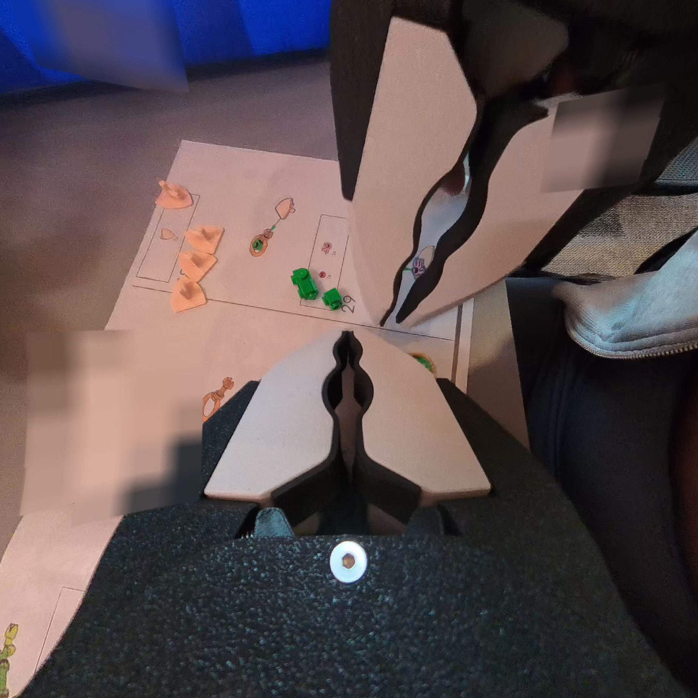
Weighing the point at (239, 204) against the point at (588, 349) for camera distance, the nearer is the point at (239, 204).
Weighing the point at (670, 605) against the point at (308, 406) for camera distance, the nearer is the point at (308, 406).
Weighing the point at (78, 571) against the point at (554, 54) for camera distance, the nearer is the point at (554, 54).
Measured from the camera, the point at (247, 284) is 15.4 centimetres away.
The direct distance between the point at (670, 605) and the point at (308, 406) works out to 25.3 centimetres.
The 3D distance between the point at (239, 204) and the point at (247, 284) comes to 4.9 centimetres.
